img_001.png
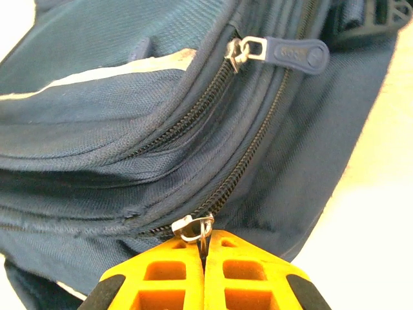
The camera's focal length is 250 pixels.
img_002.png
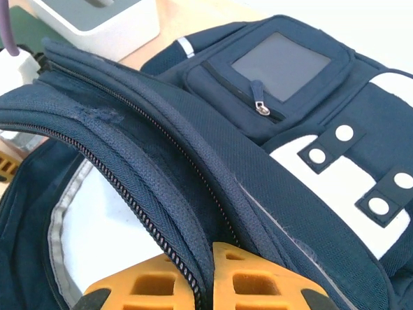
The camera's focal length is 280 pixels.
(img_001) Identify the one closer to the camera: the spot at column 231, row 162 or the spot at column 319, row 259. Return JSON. {"result": "spot at column 231, row 162"}
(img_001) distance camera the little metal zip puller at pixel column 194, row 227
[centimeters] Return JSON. {"result_cm": 8.5}
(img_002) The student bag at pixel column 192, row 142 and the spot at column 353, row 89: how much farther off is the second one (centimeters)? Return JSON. {"result_cm": 19.1}
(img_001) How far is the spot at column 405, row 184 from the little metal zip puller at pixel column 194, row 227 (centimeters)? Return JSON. {"result_cm": 17.2}
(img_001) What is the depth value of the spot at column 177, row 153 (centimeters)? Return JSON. {"result_cm": 8.6}
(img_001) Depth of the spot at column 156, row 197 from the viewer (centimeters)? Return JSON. {"result_cm": 8.4}
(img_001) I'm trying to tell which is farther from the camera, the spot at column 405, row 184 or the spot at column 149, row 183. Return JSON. {"result": "spot at column 405, row 184"}
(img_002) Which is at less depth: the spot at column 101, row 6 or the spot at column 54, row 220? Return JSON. {"result": "spot at column 54, row 220"}
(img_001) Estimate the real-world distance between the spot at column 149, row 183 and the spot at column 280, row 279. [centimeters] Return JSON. {"result_cm": 4.9}
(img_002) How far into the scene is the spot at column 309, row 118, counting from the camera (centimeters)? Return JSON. {"result_cm": 26.7}
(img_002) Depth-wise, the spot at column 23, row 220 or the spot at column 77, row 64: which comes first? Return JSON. {"result": "spot at column 77, row 64"}
